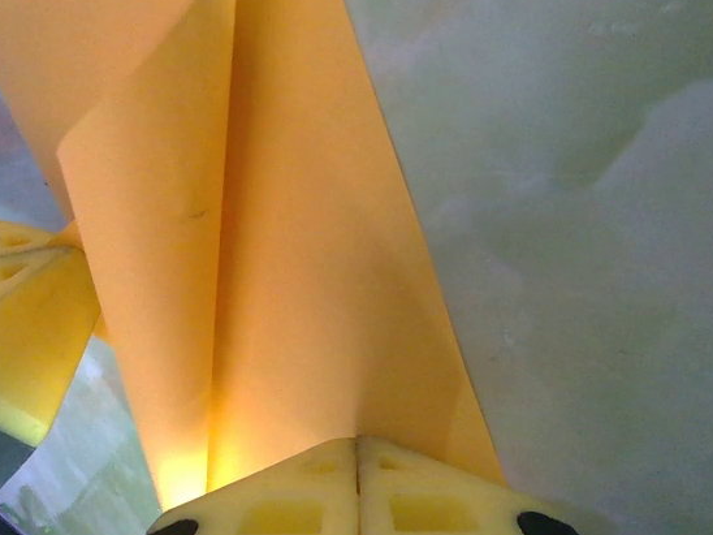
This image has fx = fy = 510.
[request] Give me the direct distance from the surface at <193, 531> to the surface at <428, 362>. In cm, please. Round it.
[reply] 4 cm.
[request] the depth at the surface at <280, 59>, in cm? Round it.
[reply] 7 cm.
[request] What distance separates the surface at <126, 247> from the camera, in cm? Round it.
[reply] 9 cm.
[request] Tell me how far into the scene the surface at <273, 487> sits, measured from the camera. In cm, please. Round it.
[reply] 7 cm.
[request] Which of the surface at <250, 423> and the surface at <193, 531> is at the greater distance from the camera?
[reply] The surface at <250, 423>.
